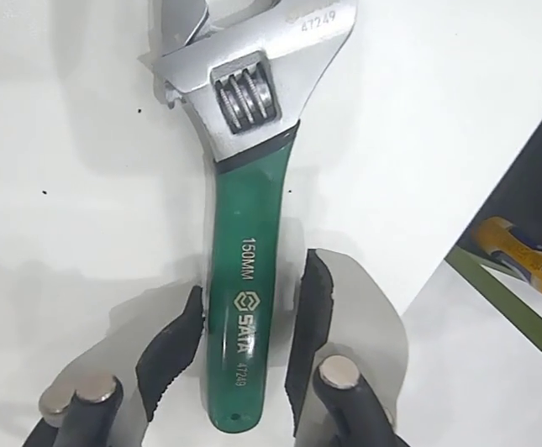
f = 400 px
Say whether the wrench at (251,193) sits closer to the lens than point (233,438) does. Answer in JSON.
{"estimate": true}

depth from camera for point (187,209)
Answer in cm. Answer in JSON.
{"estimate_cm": 11.5}

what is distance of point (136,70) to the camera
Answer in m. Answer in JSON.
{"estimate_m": 0.098}

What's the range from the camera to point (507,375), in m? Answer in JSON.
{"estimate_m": 1.160}

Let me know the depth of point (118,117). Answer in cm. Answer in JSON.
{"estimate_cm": 10.2}

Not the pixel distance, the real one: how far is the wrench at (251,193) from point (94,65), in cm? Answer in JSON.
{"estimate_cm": 4.7}

